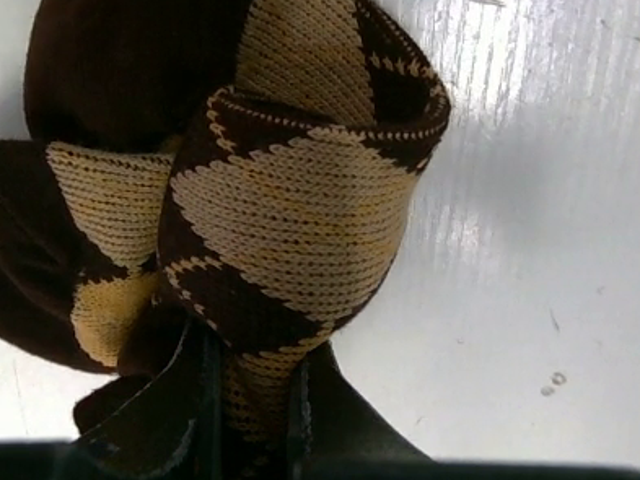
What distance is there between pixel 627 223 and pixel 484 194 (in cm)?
3.7

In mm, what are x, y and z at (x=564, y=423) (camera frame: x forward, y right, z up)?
(189, 72, -55)

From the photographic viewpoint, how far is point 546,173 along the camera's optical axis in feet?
0.491

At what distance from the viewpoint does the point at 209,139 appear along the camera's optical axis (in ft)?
0.350

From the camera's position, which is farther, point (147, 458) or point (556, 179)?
point (556, 179)

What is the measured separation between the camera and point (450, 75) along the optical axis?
0.138 m

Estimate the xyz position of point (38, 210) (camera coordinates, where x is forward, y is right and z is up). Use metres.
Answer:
(0.131, -0.059, 0.006)

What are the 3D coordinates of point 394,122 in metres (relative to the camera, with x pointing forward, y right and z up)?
(0.121, 0.014, 0.022)

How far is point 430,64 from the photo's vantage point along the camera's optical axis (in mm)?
124

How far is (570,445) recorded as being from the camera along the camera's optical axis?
0.634 feet

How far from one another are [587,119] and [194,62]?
86mm

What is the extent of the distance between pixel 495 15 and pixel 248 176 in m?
0.065

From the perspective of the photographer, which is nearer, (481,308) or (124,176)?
(124,176)

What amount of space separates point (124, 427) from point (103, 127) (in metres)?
0.068

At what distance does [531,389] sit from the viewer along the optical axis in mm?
182

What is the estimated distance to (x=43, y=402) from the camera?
18.1cm

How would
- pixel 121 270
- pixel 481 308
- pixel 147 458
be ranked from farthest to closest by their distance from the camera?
pixel 481 308
pixel 121 270
pixel 147 458

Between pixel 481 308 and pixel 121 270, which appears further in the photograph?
pixel 481 308

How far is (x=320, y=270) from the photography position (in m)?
0.110

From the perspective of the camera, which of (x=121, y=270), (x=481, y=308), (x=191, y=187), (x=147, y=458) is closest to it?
(x=147, y=458)

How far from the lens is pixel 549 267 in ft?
0.532

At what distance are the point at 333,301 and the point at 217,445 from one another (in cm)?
4.1

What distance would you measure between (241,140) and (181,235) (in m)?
0.022
